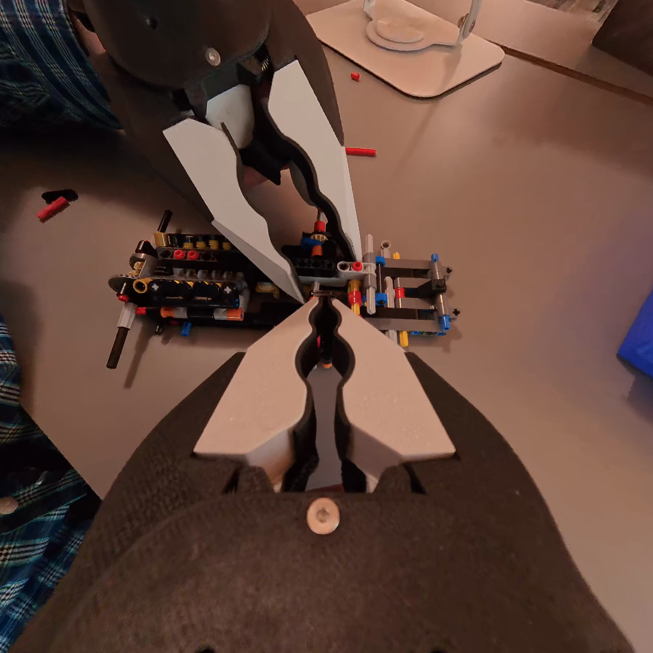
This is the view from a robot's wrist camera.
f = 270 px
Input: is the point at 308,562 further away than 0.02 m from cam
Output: Yes.
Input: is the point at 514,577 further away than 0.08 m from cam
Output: No.
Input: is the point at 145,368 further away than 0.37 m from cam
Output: No.
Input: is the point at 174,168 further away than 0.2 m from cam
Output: No.
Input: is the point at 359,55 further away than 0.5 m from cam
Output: No.
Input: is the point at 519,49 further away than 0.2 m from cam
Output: Yes.
